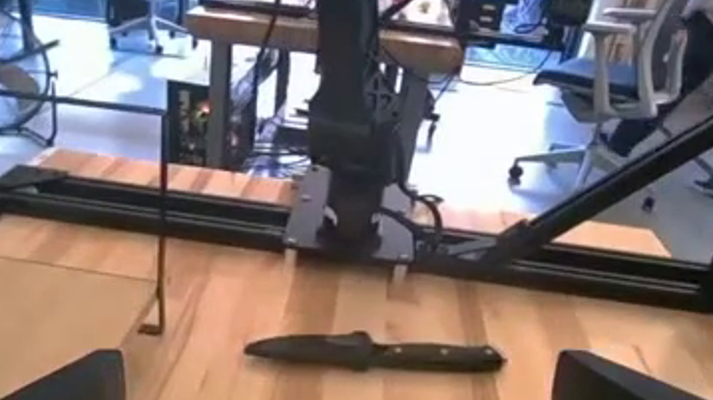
Tell me whether the jaws would still fall short of the knife once pushed 20 centimetres along their axis.

Yes

How far laterally do the gripper fingers have to travel to be aligned with the knife? Measure in centimetres.

Right by 5.6 centimetres

